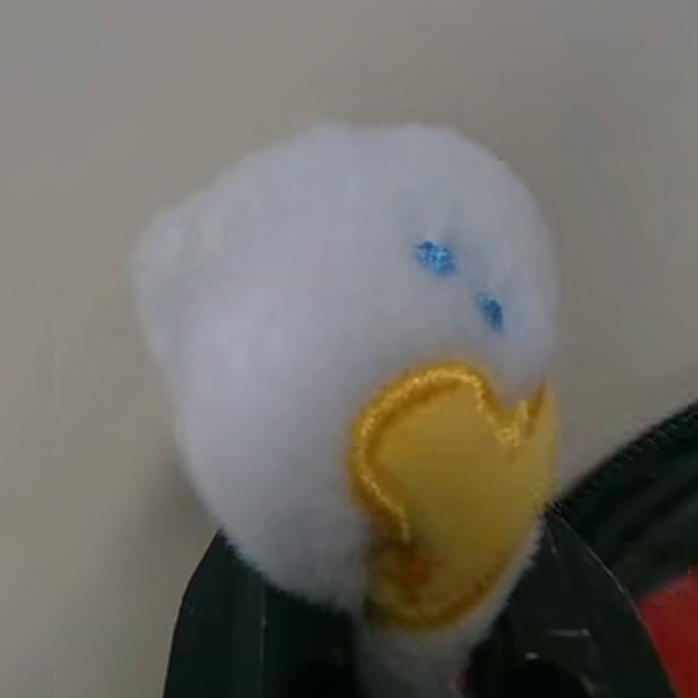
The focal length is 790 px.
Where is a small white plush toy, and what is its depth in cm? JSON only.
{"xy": [349, 302], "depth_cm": 6.3}
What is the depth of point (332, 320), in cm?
6.2
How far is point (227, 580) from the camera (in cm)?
6.7
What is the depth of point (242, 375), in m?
0.061
